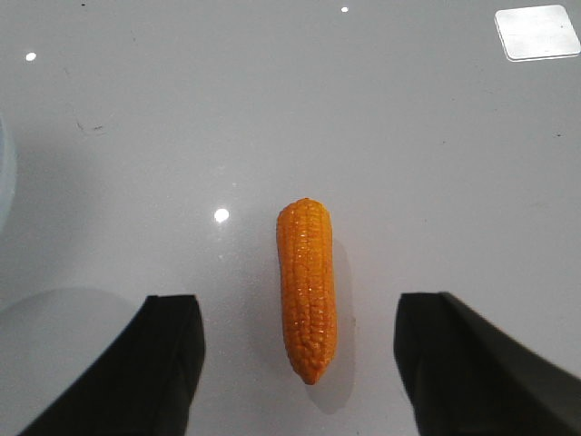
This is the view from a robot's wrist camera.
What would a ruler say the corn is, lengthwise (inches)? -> roughly 5.3 inches
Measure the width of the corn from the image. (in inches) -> roughly 1.5 inches
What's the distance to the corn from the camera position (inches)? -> roughly 13.3 inches
